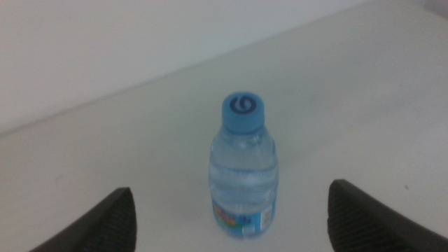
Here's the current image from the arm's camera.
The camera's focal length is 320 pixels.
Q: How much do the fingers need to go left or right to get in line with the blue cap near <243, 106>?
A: Right: 10 millimeters
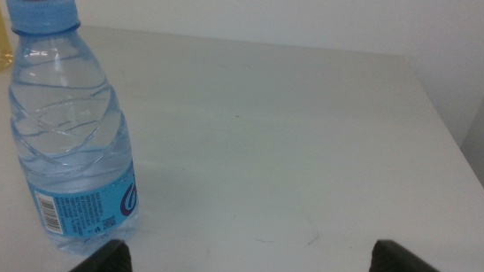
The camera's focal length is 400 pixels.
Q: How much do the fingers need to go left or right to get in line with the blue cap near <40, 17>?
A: Left: 95 millimeters
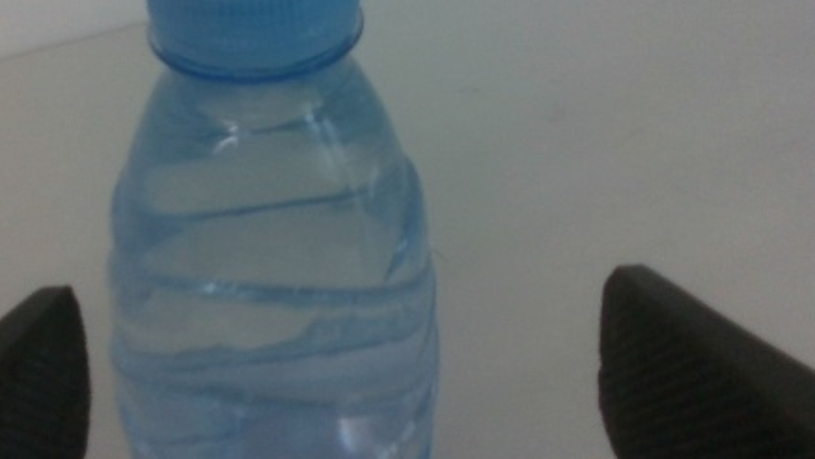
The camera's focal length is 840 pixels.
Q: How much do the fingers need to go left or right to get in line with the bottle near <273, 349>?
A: Left: 19 millimeters
